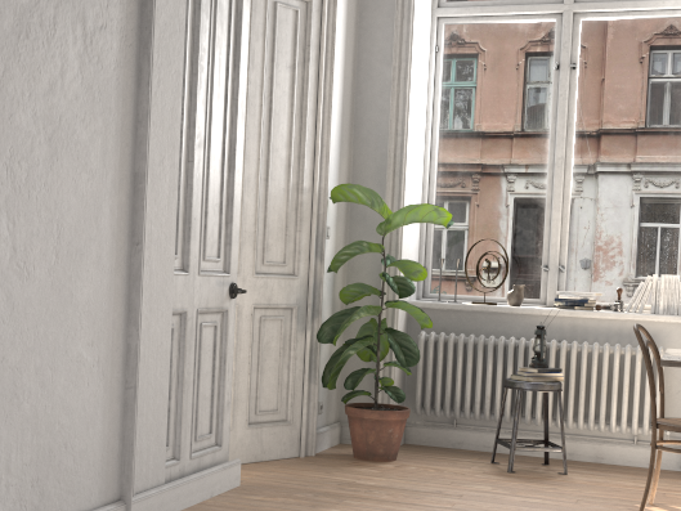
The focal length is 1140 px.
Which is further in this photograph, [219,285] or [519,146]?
[519,146]

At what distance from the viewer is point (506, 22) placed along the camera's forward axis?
7673 mm

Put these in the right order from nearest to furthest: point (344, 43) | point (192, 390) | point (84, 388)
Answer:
point (84, 388) → point (192, 390) → point (344, 43)

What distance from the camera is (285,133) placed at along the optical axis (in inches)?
259

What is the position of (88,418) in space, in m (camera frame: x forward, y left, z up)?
(4.26, 0.96, -0.62)

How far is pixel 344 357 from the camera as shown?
22.2ft

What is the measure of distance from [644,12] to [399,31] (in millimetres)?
1538

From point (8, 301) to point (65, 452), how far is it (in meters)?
0.69

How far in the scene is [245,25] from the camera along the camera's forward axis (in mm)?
5670

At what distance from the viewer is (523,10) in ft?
24.9

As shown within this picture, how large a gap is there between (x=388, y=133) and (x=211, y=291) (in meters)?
2.36

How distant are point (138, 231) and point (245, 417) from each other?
209cm

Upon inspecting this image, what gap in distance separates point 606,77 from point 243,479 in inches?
140

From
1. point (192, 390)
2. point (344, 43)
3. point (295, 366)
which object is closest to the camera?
point (192, 390)

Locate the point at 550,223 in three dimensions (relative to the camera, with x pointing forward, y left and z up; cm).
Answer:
(753, -135, 20)

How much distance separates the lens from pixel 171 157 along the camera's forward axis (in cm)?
488

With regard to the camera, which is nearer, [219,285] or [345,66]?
[219,285]

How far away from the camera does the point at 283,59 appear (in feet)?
21.5

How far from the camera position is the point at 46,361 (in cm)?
397

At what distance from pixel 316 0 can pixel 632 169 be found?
2308mm

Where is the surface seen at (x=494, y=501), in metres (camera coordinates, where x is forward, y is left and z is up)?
(5.70, -0.77, -1.23)

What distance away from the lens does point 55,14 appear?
396cm

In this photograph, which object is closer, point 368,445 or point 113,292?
point 113,292
